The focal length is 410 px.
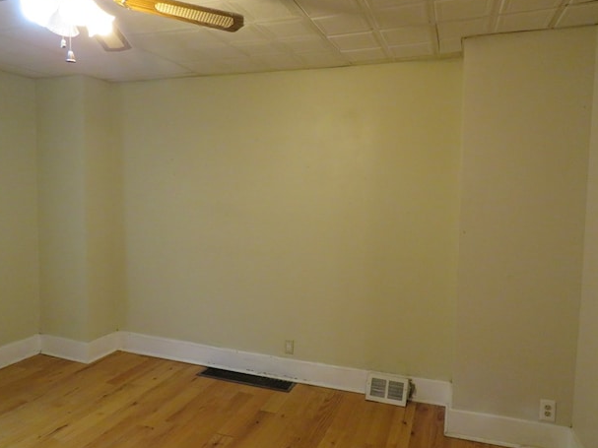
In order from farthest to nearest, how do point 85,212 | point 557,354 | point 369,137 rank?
point 85,212 → point 369,137 → point 557,354

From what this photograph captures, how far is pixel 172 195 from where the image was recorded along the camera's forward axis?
3.52 m

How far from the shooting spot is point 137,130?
11.8 ft

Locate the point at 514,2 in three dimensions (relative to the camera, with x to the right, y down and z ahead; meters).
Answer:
(1.00, -1.03, 1.90)

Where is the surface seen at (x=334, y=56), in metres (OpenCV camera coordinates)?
(0.24, -1.12, 2.74)

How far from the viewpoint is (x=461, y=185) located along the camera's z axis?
8.04 feet

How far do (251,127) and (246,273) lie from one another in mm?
1157

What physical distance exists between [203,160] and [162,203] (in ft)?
1.80

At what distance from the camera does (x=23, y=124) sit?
3.45m

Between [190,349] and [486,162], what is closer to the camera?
[486,162]

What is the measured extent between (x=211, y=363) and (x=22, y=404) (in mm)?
1323

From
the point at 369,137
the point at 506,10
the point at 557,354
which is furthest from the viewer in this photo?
the point at 369,137

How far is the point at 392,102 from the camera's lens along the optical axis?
113 inches

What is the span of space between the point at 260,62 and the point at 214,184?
103cm

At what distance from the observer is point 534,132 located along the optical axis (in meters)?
2.30

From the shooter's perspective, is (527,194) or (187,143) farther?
(187,143)

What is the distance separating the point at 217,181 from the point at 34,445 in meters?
2.08

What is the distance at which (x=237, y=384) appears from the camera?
317 cm

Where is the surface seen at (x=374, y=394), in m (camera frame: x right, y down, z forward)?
(0.54, 1.21, 2.94)

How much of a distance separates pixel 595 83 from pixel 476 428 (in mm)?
2062

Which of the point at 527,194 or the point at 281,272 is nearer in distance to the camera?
the point at 527,194

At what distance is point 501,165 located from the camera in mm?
2368

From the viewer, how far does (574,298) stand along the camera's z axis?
2.29 m
